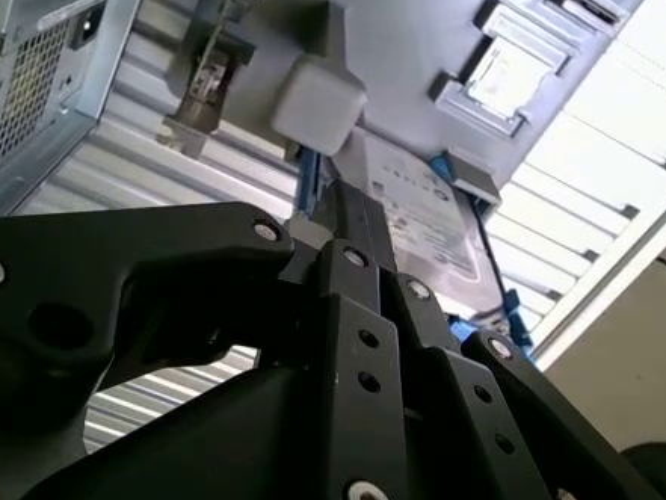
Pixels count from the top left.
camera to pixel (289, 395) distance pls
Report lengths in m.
0.084
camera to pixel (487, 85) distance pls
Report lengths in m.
0.337
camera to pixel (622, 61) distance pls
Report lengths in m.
0.347
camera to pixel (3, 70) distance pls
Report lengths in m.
0.185
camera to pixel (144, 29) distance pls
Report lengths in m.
0.337
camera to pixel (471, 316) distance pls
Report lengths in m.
0.255
